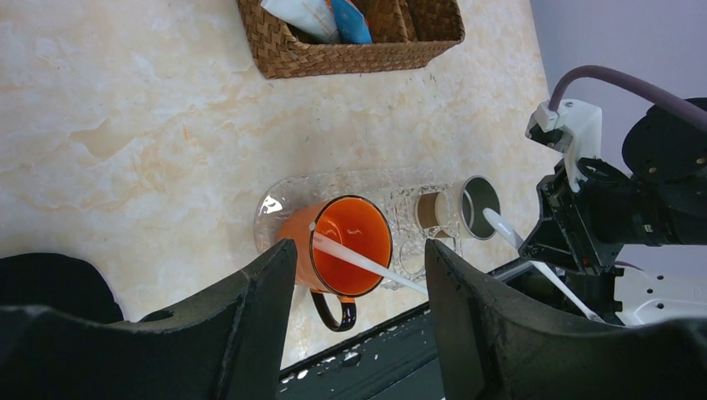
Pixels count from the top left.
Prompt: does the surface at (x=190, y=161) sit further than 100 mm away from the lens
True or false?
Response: True

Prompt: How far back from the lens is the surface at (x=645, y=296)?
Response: About 444 mm from the camera.

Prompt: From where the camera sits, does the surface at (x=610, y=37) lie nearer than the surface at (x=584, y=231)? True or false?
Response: False

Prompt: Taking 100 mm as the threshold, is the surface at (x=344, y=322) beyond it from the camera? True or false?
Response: True

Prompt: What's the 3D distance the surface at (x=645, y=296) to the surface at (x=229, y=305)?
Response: roughly 540 mm

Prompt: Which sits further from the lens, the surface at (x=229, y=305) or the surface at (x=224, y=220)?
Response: The surface at (x=224, y=220) is the farther one.

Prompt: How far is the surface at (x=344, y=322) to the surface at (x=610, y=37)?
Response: I'd say 779 mm.

